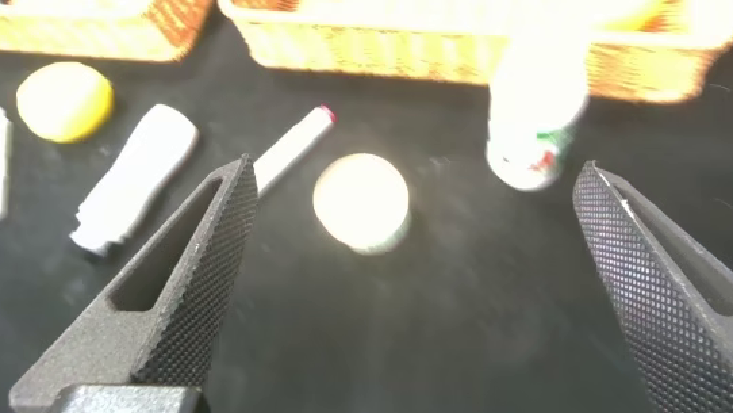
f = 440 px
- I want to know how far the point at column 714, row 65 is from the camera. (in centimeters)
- 33 cm
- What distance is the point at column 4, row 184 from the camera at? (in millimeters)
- 456 mm
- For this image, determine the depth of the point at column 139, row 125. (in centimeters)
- 41 cm
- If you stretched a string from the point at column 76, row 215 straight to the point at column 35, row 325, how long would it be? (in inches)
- 4 in
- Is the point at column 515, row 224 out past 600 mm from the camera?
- no
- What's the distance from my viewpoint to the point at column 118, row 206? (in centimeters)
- 39 cm
